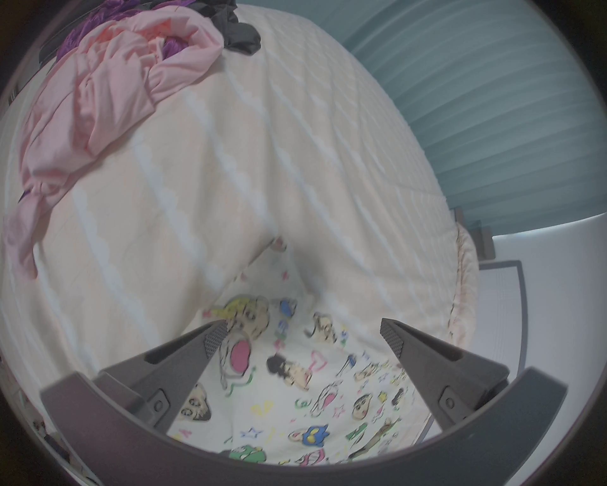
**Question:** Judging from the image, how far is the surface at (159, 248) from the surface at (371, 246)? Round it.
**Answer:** 10in

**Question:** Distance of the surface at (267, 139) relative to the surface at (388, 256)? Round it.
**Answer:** 10in

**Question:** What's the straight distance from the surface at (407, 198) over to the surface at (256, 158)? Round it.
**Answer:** 15in

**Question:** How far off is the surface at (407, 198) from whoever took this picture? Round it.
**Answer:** 15in

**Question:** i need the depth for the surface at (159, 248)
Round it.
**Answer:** 4in

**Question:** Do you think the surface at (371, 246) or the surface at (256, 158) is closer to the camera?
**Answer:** the surface at (256, 158)

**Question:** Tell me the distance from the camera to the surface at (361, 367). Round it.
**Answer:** 7in

